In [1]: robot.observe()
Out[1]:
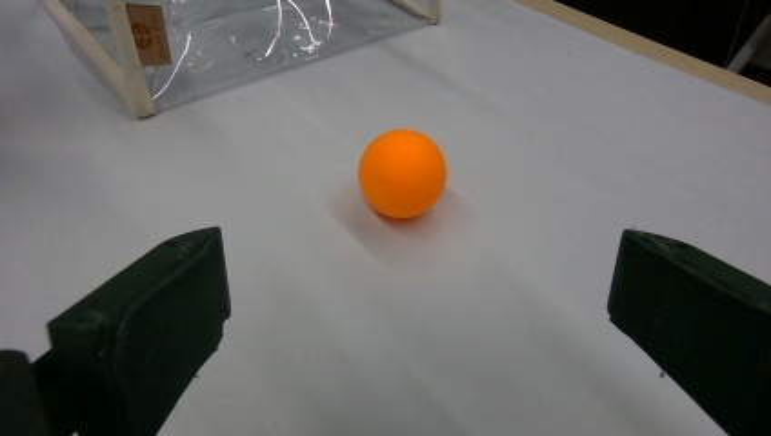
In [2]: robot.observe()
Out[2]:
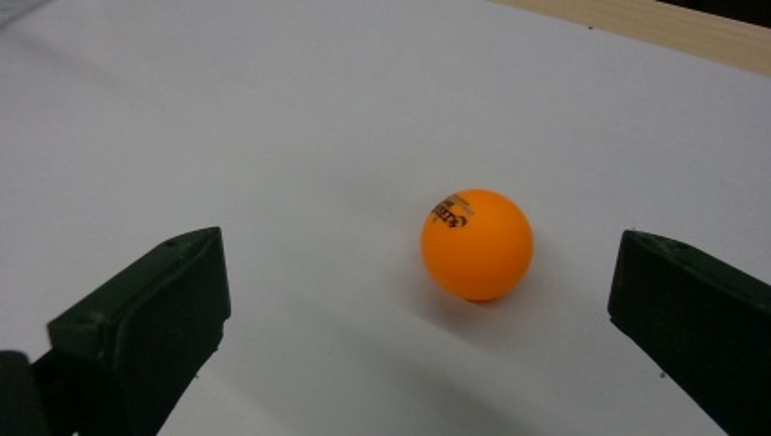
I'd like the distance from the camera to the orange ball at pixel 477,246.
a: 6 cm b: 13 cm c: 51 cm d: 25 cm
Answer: b
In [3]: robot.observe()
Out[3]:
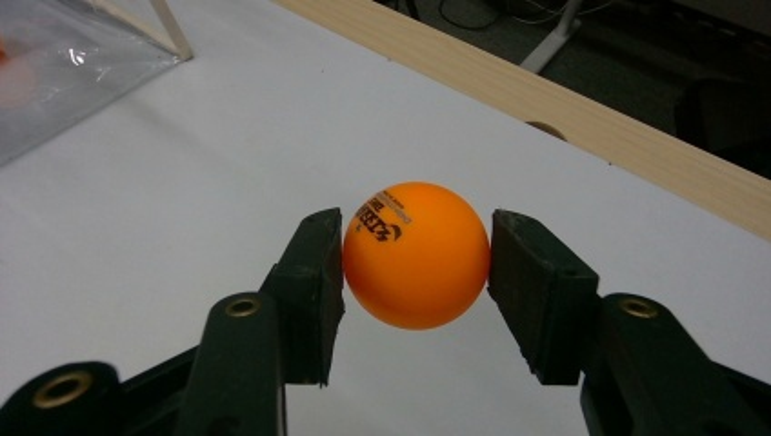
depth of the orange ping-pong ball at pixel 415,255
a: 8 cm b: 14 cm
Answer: a
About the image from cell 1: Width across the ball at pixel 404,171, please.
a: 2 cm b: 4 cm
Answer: b
